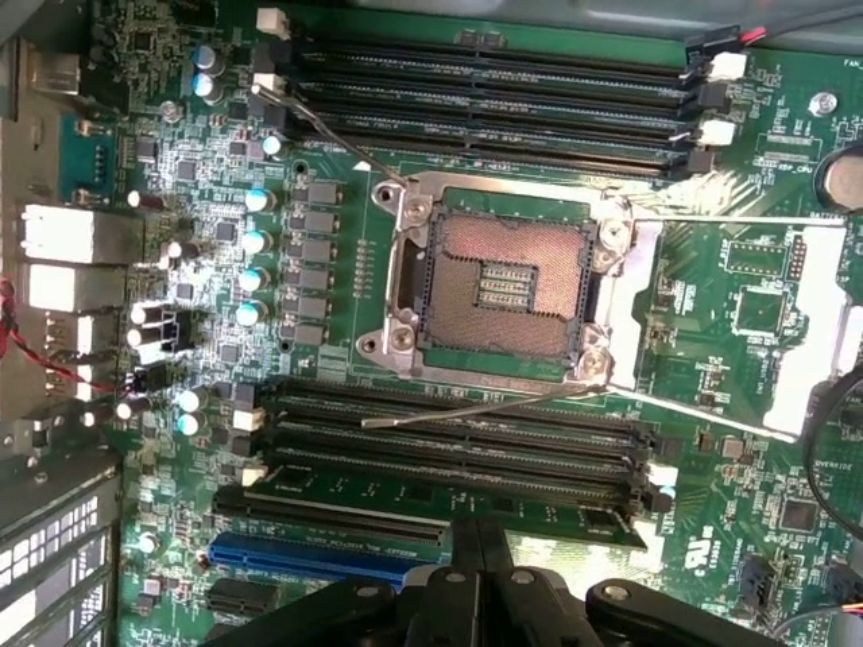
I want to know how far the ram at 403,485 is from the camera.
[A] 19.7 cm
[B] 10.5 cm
[A]
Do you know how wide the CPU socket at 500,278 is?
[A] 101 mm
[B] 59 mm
[B]
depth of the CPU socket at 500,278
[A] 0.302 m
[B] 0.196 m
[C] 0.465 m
[B]
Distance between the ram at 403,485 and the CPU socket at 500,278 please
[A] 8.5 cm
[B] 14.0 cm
[A]
